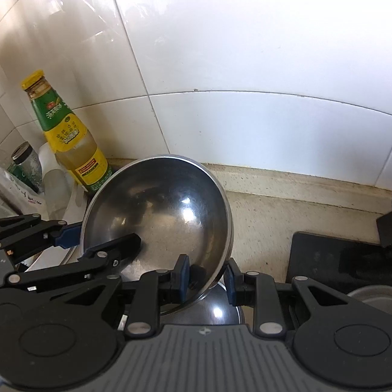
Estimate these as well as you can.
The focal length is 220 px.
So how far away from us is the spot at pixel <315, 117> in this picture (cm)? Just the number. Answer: 22.2
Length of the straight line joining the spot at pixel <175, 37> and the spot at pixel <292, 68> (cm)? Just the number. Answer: 12.9
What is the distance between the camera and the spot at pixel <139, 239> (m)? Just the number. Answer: 0.168
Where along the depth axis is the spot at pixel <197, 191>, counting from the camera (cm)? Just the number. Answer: 15.9
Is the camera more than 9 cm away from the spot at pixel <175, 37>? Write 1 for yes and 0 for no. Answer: 1
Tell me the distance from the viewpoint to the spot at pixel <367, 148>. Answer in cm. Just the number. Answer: 21.8
